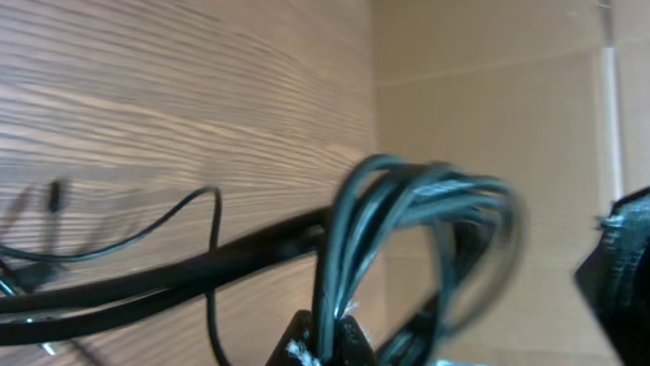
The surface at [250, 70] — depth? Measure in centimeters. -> 50 cm
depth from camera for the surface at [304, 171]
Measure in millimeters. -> 599 mm
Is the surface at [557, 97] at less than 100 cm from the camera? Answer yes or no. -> yes
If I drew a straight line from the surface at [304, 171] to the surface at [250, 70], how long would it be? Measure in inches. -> 7 in
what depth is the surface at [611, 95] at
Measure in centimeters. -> 68 cm
